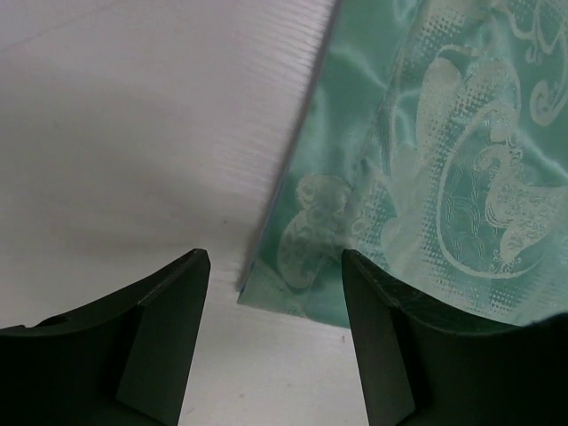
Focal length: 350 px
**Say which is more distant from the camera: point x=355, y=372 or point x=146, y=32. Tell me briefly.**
Point x=355, y=372, by depth.

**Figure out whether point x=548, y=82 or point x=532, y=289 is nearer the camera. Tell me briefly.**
It looks like point x=548, y=82 is nearer.

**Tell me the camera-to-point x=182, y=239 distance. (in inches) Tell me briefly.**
Approximately 6.2 inches.

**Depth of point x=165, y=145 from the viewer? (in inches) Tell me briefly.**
Point x=165, y=145 sits about 5.6 inches away.

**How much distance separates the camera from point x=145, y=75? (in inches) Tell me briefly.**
I'd say 5.2 inches.

